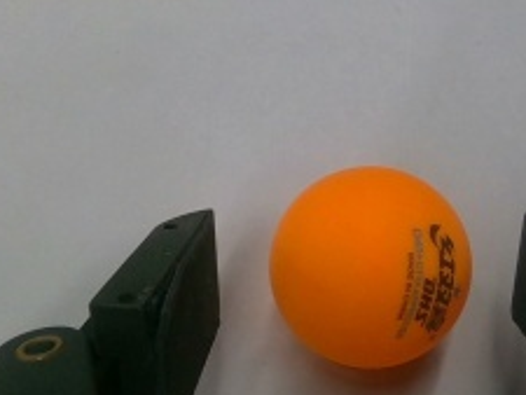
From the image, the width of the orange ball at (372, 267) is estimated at 1.4 inches.
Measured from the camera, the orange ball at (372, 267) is 3.4 inches away.
